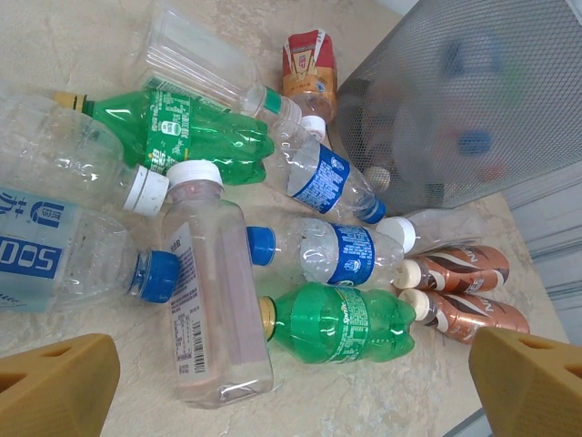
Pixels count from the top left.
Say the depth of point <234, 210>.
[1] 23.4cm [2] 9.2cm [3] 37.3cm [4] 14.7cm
[1]
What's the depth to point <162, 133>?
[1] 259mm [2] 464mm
[1]
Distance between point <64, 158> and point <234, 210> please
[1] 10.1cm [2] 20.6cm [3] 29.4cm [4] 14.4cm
[1]
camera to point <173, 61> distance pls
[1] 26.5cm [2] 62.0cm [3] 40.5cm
[1]
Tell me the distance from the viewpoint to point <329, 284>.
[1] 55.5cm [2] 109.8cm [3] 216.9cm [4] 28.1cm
[4]
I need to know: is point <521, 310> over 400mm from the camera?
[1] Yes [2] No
[1]
